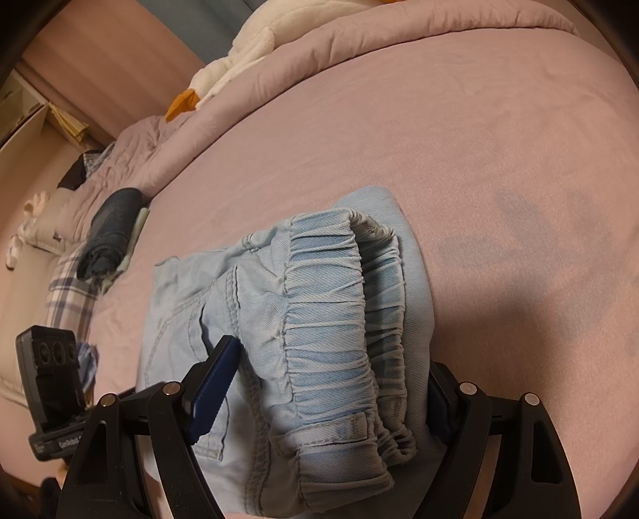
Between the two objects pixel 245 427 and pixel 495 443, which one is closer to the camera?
pixel 495 443

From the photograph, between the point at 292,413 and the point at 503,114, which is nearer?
the point at 292,413

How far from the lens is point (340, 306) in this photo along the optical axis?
3.61 inches

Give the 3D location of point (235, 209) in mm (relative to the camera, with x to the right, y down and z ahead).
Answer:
(-87, -65, 242)

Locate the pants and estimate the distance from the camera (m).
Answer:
[320,319], 0.092 m

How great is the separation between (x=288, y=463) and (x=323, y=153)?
226 mm

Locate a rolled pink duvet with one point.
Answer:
(360,52)

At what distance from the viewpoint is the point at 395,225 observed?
125mm

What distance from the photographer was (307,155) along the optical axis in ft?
0.716

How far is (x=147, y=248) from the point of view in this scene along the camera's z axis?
380mm

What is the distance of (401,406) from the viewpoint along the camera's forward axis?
0.274 ft

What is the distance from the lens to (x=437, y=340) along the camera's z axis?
0.325 ft

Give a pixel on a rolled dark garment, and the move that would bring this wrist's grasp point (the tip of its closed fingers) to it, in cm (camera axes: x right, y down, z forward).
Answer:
[112,228], offset (-46.4, -13.5, 27.1)

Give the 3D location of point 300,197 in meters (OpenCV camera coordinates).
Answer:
(-0.015, -0.060, 0.193)

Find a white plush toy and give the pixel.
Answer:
(248, 56)

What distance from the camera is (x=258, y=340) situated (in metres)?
0.099

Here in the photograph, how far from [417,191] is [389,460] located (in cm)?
14.2

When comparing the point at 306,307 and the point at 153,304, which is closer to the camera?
the point at 306,307

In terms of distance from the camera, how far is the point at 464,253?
4.25 inches

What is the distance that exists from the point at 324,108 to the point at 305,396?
299mm

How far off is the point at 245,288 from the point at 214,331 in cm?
3.4
